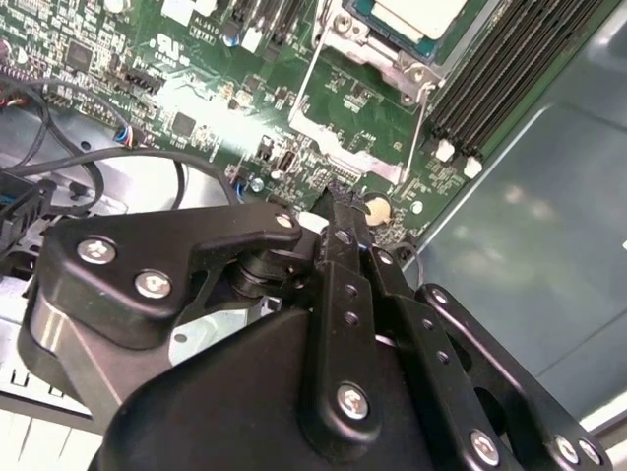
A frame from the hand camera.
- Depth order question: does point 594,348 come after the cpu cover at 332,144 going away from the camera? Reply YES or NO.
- NO
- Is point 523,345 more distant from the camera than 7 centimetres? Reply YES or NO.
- YES
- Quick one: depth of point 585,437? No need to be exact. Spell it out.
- nine centimetres
